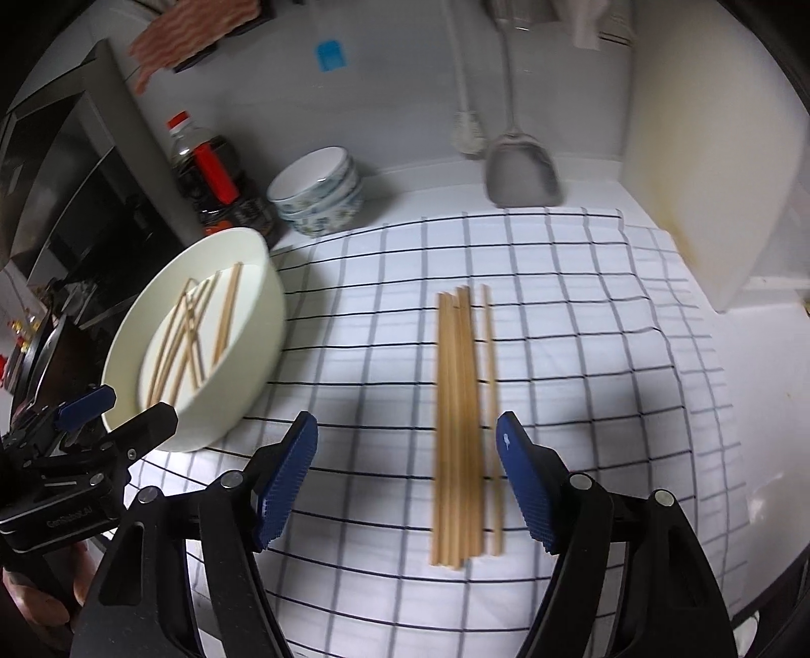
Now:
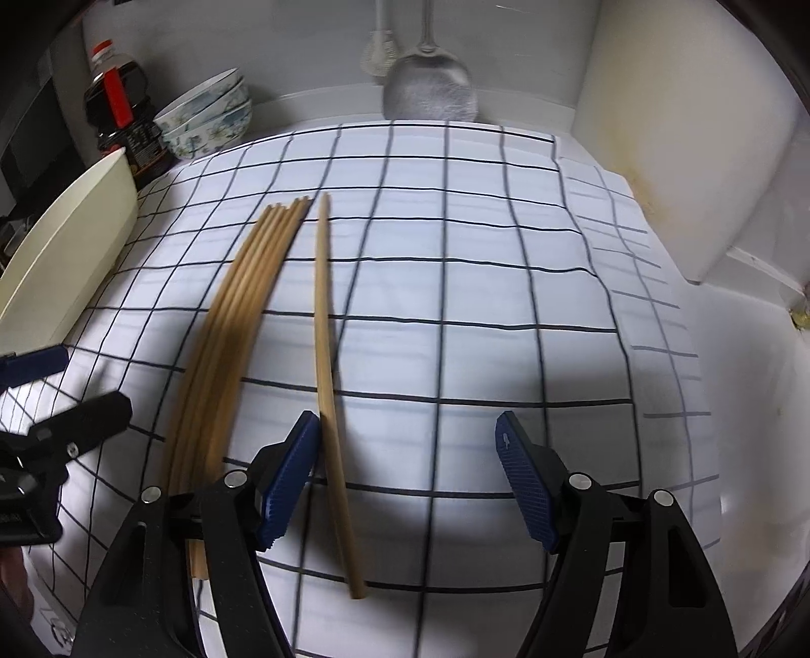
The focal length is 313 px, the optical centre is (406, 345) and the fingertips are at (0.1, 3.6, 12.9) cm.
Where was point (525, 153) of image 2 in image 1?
[603, 229]
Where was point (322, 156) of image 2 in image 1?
[460, 244]
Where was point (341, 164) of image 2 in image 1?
[478, 252]
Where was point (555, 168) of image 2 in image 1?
[624, 241]
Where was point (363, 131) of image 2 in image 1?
[486, 220]
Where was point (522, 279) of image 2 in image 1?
[620, 341]
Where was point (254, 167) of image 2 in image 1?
[400, 252]
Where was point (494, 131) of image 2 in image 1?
[580, 214]
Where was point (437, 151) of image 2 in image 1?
[545, 237]
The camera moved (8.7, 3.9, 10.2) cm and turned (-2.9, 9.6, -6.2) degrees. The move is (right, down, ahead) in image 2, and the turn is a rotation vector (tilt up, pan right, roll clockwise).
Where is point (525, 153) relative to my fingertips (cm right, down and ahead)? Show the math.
Same point in image 1: (603, 229)
Lens distortion: too large to triangulate
Estimated depth ≈ 21.3 cm
Right of the camera ≈ 10.0 cm
Down from the camera ≈ -16.1 cm
From the fingertips = (right, down, depth) - fingertips = (10.0, -16.1, 21.3) - (0.1, 3.6, 12.9) = (9.9, -19.7, 8.4) cm
Between the fingers? no
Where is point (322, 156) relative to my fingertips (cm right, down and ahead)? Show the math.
Same point in image 1: (460, 244)
Lens distortion: too large to triangulate
Estimated depth ≈ 22.3 cm
Right of the camera ≈ -7.1 cm
Down from the camera ≈ -16.0 cm
From the fingertips = (right, down, depth) - fingertips = (-7.1, -16.0, 22.3) - (0.1, 3.6, 12.9) = (-7.2, -19.6, 9.4) cm
Between the fingers? no
